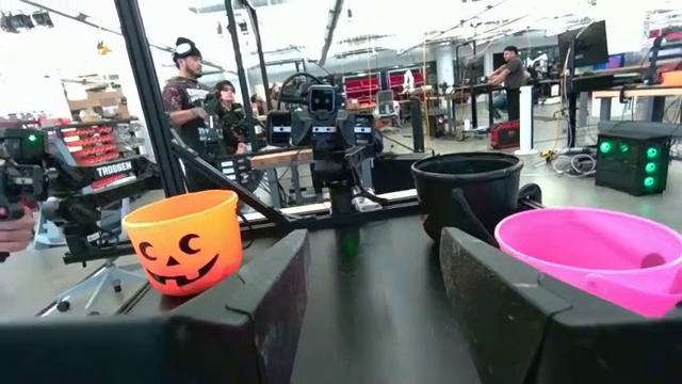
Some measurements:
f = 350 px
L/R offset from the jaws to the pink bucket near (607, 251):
Right 27.7 cm.
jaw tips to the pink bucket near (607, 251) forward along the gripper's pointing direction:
22.6 cm.
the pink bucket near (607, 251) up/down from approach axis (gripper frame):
Down 13.4 cm.
